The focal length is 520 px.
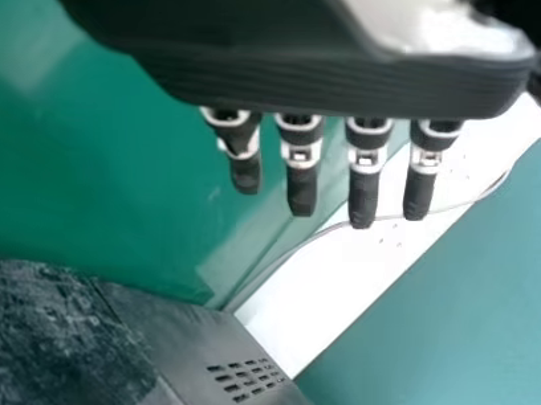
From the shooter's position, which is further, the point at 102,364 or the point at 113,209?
the point at 113,209

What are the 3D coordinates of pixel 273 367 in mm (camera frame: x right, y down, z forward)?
(2, 165, 503)

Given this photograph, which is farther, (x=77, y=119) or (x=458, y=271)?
(x=458, y=271)

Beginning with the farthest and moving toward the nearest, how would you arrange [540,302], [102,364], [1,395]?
[540,302], [102,364], [1,395]

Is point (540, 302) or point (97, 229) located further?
point (540, 302)

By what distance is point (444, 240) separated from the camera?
22.72 inches

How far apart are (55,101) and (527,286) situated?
0.516 metres

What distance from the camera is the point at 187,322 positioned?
0.404m

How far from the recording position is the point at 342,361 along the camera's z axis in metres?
0.598

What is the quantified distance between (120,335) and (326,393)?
15.57 inches

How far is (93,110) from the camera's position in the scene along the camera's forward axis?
0.245 meters

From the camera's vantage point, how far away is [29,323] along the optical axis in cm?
20.9

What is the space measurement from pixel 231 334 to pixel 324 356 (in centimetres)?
16.8

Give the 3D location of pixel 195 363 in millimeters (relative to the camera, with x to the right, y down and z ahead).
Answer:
(-51, 107, 335)

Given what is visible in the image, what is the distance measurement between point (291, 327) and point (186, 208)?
28.1 cm

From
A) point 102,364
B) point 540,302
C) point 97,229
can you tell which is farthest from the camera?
point 540,302

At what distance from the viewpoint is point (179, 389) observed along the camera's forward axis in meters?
0.275

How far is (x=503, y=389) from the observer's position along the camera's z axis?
0.525 meters

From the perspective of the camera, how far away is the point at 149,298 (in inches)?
14.72

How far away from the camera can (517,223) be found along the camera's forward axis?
1.801 feet

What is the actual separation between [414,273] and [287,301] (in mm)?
152

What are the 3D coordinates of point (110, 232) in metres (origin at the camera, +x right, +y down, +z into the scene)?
(-0.099, 0.018, 0.315)

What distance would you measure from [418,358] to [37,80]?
506 millimetres
